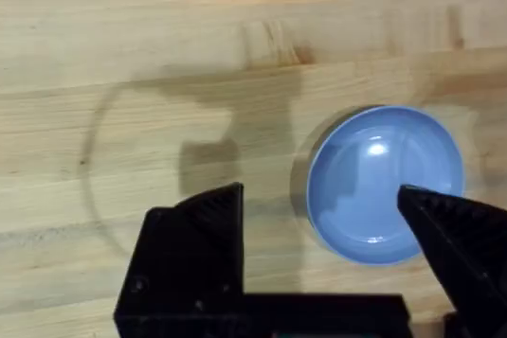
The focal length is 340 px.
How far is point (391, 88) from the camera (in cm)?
37.4
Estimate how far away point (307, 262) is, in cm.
40.4
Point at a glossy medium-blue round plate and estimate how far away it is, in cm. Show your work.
Pixel: (389, 150)
Edges: (333, 249), (429, 117)
Apparent span = sqrt((429 - 333)**2 + (249 - 117)**2) = 163 px
True span ~ 17.5 cm
Depth = focal length * true span / apparent span = 340 * 17.5 / 163 = 36.5 cm
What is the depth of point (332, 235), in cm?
38.7
